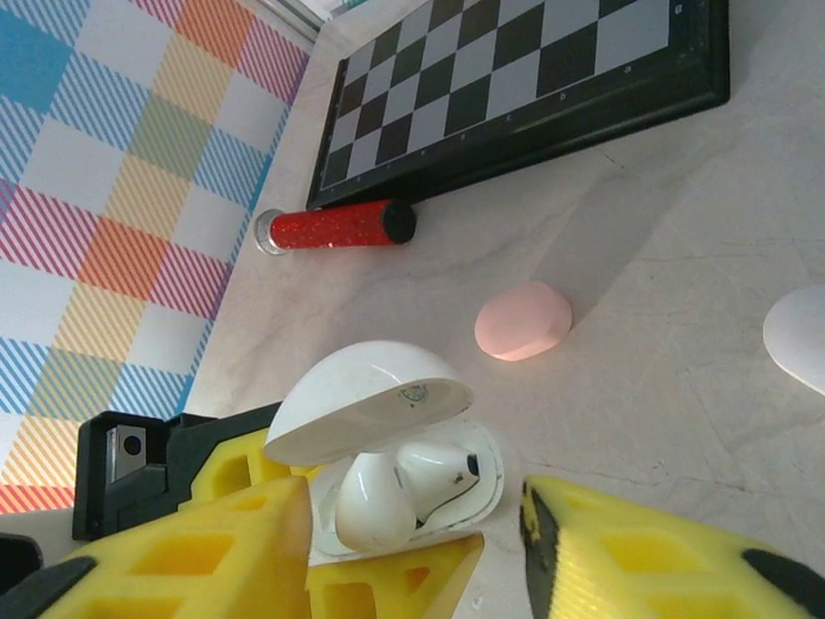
Q: Suppose the red glittery tube were placed in the white earbud seen at (x=393, y=497)'s spot. Would it appear smaller in the camera image than it does now?
A: No.
Q: After rotating the image 180 degrees, would the red glittery tube be shown higher than the white earbud seen at (x=393, y=497)?
A: No.
